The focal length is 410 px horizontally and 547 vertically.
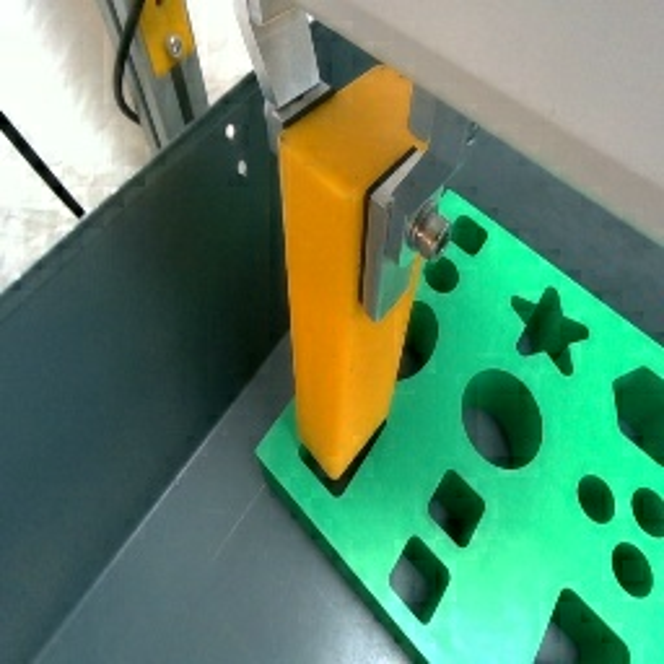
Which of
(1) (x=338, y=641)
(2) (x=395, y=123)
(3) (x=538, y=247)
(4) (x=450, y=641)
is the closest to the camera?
(2) (x=395, y=123)

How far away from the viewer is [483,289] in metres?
0.30

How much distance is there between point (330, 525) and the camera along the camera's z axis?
237 millimetres

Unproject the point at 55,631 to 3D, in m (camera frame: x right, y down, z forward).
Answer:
(-0.172, 0.144, 0.256)

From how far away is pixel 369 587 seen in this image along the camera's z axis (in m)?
0.22

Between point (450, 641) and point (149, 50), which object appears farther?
point (149, 50)

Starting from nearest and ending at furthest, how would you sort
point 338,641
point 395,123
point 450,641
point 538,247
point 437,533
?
1. point 395,123
2. point 450,641
3. point 437,533
4. point 338,641
5. point 538,247

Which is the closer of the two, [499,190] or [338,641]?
[338,641]

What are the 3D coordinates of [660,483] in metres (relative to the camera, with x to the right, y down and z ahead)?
(0.207, 0.070, 0.247)

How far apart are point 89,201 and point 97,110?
48 mm

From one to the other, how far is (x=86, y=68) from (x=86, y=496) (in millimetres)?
211

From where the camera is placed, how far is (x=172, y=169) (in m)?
0.23

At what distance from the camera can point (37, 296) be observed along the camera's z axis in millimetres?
195

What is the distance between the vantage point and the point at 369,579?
226mm

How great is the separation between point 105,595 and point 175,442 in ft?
0.28

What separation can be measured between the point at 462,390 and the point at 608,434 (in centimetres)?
9.4

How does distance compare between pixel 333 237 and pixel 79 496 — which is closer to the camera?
pixel 333 237

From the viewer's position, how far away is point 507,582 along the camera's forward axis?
0.739ft

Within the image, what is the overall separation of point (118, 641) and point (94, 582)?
0.112 feet

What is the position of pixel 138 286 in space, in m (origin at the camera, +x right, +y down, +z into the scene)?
(-0.107, -0.020, 0.233)

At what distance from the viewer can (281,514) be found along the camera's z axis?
28.7 cm

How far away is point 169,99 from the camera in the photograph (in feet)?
0.89
